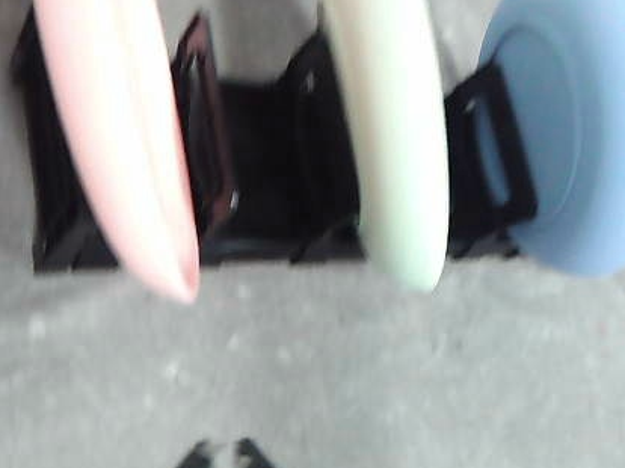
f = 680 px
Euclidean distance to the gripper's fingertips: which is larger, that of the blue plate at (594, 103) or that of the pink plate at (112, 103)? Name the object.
blue plate
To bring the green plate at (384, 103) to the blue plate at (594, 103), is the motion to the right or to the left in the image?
right
